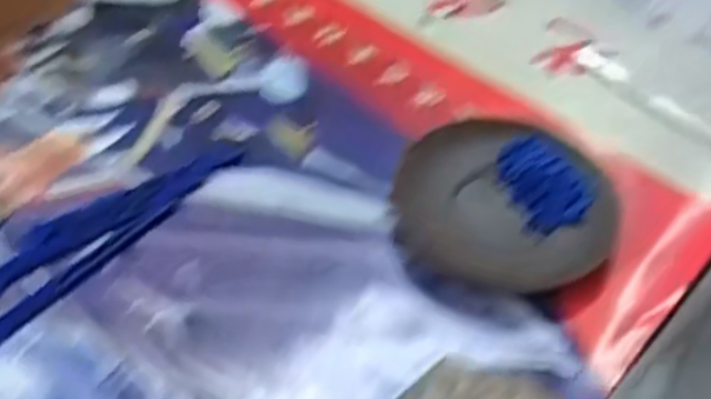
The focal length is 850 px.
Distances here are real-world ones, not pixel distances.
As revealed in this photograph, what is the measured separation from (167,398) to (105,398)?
0.089 ft

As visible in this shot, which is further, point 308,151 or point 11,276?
point 308,151

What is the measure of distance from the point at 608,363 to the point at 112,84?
31.4 centimetres

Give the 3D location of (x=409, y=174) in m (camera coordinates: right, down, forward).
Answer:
(0.029, -0.014, 0.469)

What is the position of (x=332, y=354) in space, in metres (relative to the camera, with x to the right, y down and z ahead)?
(-0.011, 0.071, 0.397)

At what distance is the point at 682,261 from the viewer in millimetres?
429

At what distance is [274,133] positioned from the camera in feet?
1.60

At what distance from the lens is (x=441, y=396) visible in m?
0.35

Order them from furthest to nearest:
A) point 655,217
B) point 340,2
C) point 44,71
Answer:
point 340,2
point 44,71
point 655,217

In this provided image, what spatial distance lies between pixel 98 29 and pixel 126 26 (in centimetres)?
2.0

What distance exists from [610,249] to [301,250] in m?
0.16

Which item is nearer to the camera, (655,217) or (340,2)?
(655,217)

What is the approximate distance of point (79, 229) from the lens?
0.43 m

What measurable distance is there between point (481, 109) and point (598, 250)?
117 millimetres

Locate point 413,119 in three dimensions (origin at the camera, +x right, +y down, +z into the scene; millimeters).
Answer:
(35, -49, 522)

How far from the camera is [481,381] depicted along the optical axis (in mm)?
358

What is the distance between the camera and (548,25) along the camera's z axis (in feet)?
1.89

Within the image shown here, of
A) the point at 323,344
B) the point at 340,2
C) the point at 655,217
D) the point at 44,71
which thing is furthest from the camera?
the point at 340,2

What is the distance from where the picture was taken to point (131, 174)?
0.46m

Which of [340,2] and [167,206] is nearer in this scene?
[167,206]

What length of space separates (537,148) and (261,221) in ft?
0.51

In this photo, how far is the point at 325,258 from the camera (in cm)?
43.4

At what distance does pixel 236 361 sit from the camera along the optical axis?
39.4 cm
